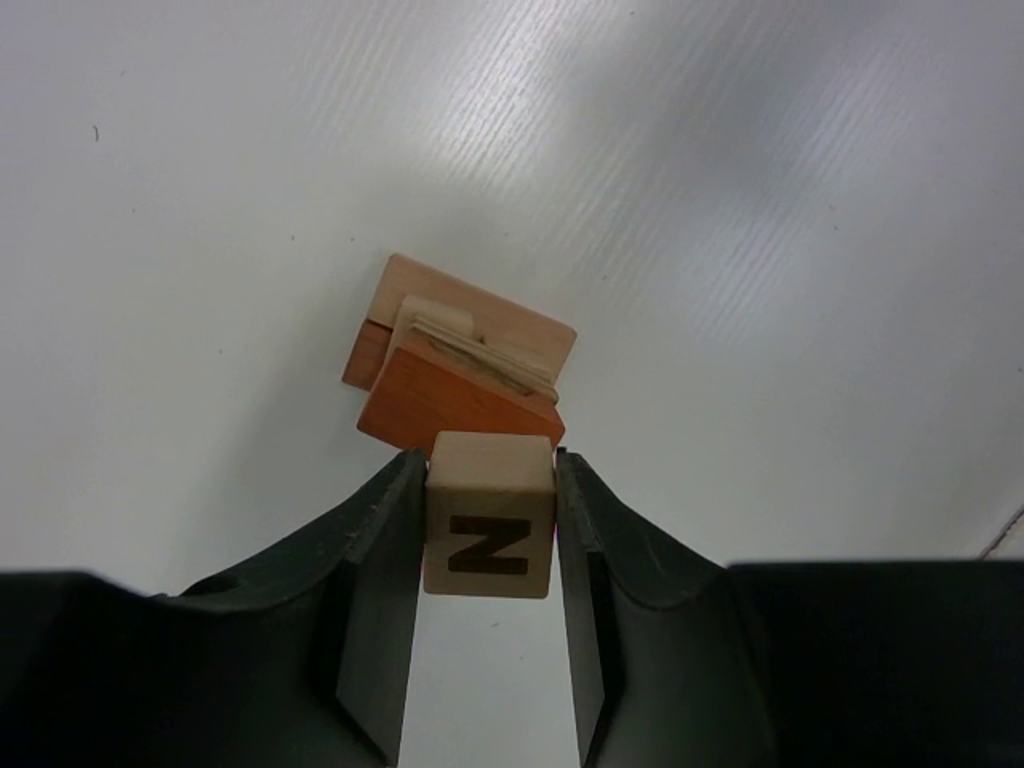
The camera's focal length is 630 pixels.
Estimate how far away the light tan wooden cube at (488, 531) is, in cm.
15.2
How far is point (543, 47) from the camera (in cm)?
26.0
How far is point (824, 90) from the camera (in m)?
0.277
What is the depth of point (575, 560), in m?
0.102
